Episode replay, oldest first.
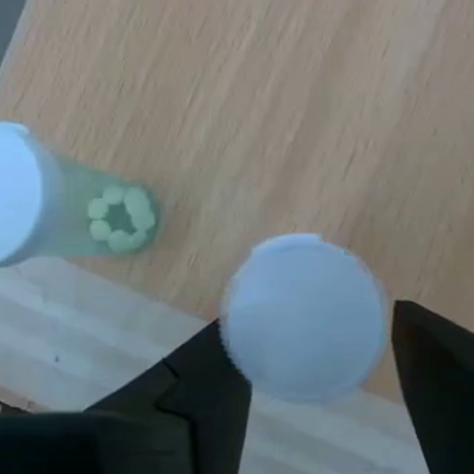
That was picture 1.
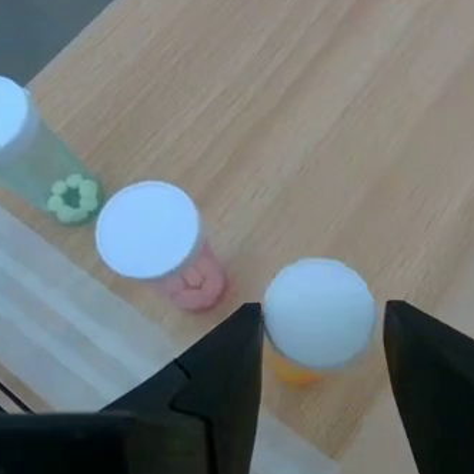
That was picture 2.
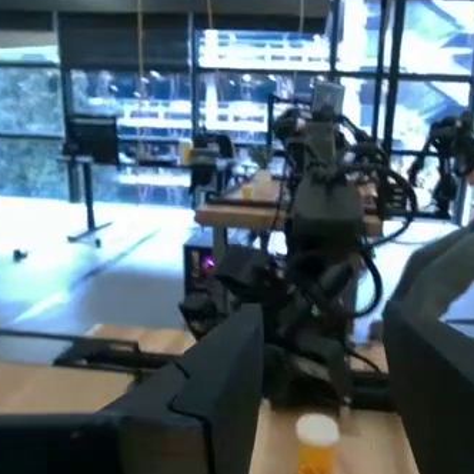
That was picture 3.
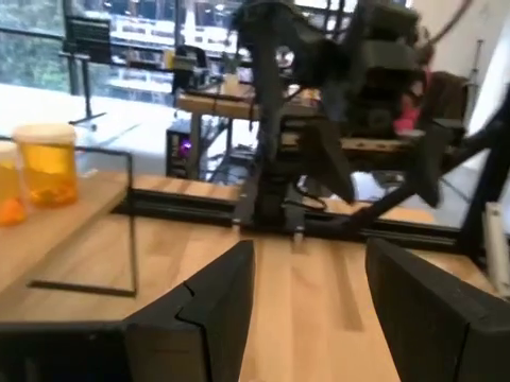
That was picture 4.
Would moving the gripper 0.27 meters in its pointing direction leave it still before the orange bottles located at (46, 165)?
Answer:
No
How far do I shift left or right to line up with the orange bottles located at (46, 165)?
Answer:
0.198 meters left
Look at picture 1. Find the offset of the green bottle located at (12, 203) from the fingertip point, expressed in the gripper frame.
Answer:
0.057 meters left, 0.034 meters up, 0.019 meters back
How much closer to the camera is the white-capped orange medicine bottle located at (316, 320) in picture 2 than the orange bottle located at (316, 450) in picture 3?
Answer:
0.385 meters
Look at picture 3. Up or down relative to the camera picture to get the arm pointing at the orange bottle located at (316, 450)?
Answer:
Down
